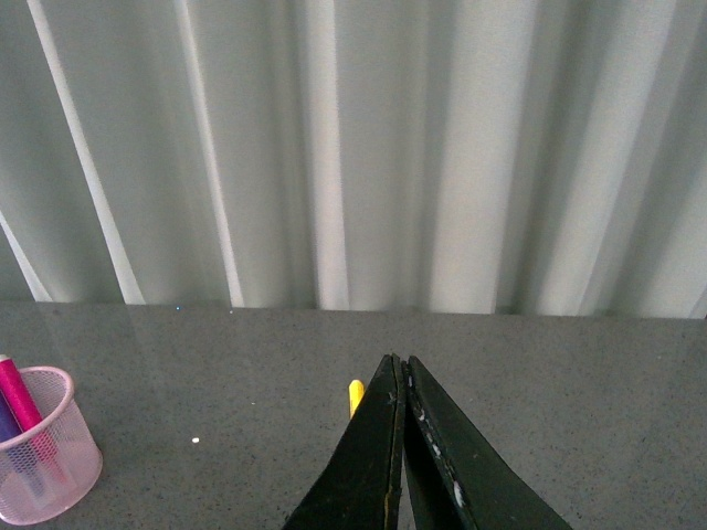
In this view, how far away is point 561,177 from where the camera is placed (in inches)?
21.33

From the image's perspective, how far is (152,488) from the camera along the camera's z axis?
1.285 feet

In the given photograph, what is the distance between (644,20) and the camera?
431 mm

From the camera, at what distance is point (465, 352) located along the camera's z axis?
554 millimetres

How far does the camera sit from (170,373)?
1.723ft

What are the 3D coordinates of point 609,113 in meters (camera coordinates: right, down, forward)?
(0.280, -0.173, 0.478)

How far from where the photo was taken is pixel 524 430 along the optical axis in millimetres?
445

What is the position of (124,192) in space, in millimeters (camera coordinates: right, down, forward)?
(-295, -100, 560)

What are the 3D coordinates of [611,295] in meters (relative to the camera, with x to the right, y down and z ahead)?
(0.381, 0.037, 0.647)

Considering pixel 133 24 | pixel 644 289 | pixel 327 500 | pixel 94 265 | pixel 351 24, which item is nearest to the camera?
pixel 327 500

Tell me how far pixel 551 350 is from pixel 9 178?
717mm

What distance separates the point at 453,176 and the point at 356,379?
271mm

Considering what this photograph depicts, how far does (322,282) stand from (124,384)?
27.9 centimetres

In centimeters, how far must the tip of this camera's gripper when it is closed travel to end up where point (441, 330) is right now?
50.9

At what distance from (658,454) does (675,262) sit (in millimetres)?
281

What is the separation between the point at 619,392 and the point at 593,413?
5.3cm

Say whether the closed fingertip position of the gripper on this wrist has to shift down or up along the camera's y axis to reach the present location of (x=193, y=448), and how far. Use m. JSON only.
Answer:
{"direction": "down", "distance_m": 0.153}

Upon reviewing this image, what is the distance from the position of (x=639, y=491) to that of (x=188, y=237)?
612 millimetres

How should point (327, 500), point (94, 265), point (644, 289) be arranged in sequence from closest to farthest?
point (327, 500), point (644, 289), point (94, 265)

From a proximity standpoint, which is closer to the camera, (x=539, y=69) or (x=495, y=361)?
(x=539, y=69)

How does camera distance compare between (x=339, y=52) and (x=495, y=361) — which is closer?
(x=339, y=52)

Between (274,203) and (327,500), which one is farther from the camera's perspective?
(274,203)

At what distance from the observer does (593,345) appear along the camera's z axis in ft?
1.847

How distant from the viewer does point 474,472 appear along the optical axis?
0.064 metres

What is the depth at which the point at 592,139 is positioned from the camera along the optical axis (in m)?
0.497

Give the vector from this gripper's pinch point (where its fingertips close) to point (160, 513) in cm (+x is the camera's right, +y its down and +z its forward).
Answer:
(-17.3, 18.5, 27.1)

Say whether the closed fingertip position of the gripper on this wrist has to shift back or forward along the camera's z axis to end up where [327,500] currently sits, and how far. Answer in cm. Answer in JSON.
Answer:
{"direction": "back", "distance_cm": 4.1}
